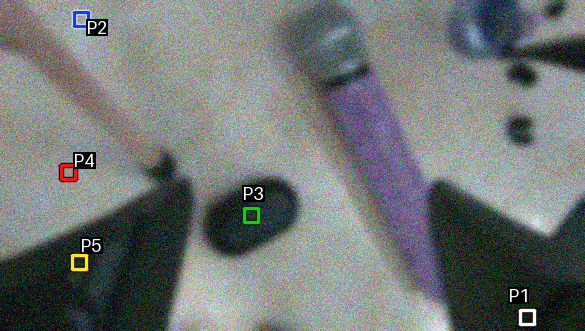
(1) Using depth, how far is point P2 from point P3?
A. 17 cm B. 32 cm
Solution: A. 17 cm
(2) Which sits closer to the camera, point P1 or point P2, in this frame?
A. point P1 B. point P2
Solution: A. point P1
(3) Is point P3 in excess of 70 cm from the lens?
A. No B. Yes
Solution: A. No
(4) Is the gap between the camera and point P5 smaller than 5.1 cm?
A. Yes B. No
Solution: B. No
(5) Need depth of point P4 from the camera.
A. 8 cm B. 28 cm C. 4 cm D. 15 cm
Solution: B. 28 cm
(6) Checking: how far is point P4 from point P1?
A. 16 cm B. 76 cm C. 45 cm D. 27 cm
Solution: D. 27 cm
